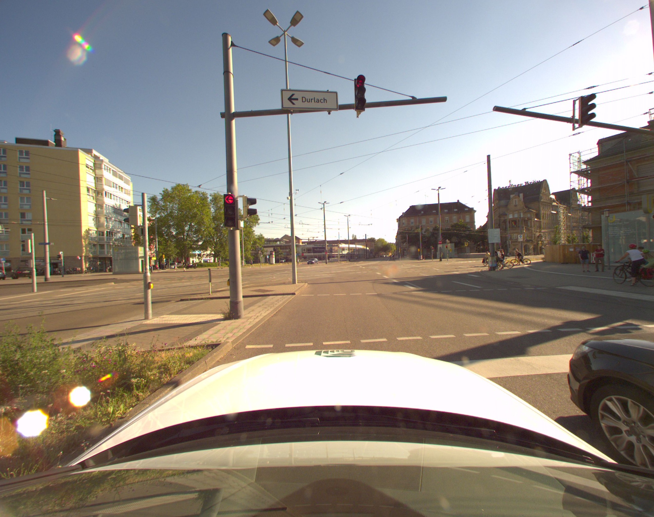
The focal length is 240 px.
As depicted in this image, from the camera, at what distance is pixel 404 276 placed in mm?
18494

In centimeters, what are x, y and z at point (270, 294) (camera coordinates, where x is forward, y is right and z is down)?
(1023, -255, 153)

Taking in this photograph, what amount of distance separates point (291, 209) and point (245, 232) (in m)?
58.7

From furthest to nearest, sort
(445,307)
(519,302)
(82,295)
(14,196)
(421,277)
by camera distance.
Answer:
(14,196) > (421,277) > (82,295) > (519,302) > (445,307)

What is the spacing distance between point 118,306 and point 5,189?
61.0 metres

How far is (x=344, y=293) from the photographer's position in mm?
10739

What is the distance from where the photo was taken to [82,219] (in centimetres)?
4572

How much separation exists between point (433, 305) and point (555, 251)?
29.9 m

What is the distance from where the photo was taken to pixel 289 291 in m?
10.4

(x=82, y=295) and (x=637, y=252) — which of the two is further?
(x=82, y=295)

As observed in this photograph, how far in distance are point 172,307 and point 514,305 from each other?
447 inches

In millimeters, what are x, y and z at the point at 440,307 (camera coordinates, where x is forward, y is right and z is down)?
(7506, 3330, 1511)

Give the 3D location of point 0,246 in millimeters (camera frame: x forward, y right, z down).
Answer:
(41941, -56789, -1754)

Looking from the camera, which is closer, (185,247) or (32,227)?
(32,227)

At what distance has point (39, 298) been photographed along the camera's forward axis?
12.3 m

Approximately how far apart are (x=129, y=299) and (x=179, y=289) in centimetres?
363

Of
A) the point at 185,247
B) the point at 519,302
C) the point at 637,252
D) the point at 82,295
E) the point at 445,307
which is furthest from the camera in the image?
the point at 185,247

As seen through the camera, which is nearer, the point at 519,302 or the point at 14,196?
the point at 519,302

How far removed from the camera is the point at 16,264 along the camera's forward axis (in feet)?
140

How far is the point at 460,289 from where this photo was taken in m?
11.3

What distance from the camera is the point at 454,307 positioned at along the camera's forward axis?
734 cm

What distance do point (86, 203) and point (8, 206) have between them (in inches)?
393

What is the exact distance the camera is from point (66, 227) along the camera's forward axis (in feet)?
146
